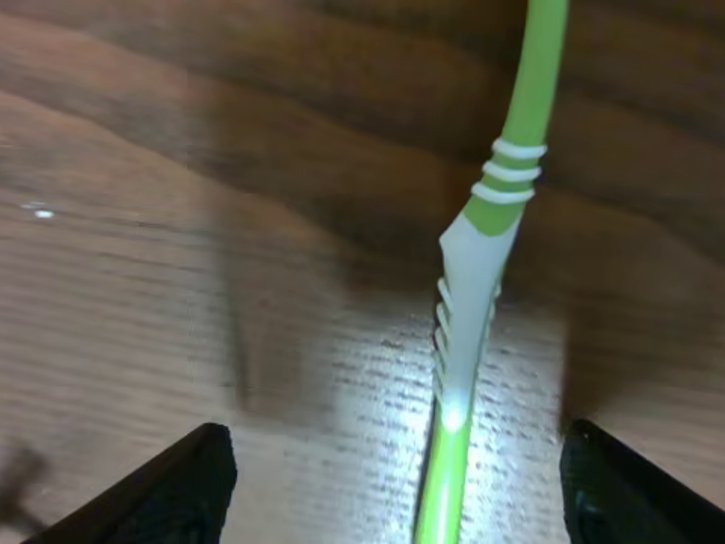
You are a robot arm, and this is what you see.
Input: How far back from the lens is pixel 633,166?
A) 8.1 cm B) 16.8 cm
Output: A)
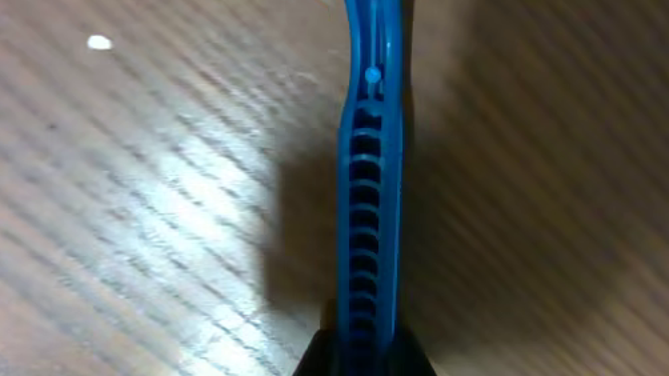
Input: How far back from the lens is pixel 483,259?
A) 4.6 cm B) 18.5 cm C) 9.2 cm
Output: C)
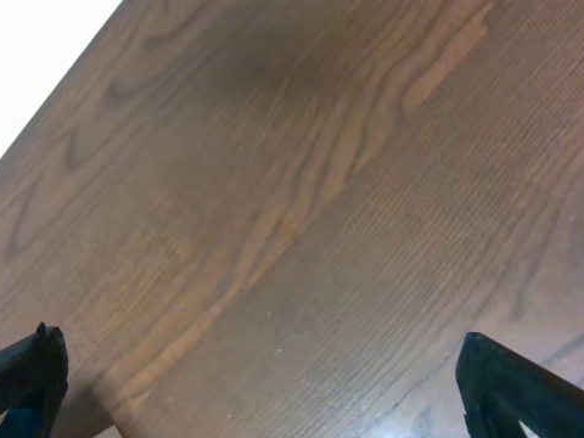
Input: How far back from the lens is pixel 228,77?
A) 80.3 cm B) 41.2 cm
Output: B)
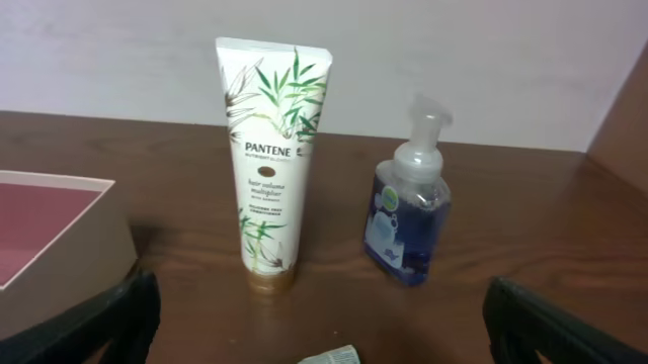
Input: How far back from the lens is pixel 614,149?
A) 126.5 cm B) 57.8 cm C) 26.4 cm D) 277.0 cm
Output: B)
